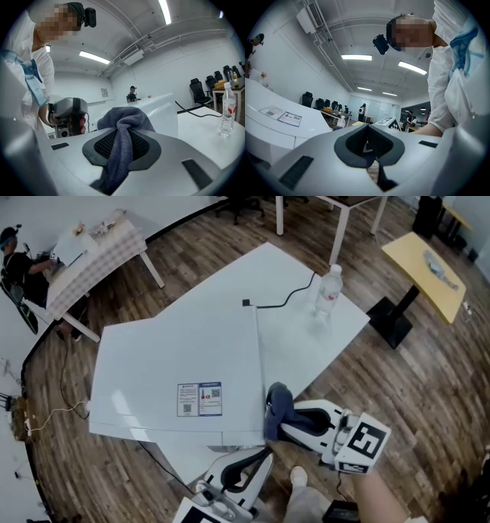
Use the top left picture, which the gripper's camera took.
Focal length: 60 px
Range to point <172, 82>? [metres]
About 1.871 m from the camera.
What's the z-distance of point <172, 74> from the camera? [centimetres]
Close to 182.3 cm.
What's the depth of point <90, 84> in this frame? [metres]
About 2.886 m from the camera.
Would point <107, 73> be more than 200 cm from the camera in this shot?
yes
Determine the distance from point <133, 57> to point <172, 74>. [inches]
About 71.7 in, straight-line.
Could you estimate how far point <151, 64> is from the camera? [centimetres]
Point <151, 64> sits about 231.7 cm away.
